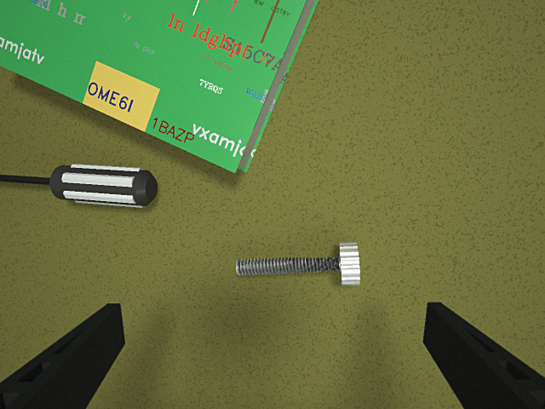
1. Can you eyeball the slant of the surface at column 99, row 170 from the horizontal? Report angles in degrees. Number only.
53
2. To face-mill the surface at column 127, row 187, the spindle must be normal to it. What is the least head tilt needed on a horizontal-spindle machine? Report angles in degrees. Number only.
82
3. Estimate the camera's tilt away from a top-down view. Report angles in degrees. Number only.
11
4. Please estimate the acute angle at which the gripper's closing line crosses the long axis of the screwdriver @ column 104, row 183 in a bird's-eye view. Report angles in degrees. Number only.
3
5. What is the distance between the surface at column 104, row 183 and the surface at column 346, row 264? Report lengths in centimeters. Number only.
11.7
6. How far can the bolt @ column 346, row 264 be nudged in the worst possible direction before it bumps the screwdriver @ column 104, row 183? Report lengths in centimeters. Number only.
5.1
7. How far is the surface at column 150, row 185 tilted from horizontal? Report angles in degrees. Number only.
89
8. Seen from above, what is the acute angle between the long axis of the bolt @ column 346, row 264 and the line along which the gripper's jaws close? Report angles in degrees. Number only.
4
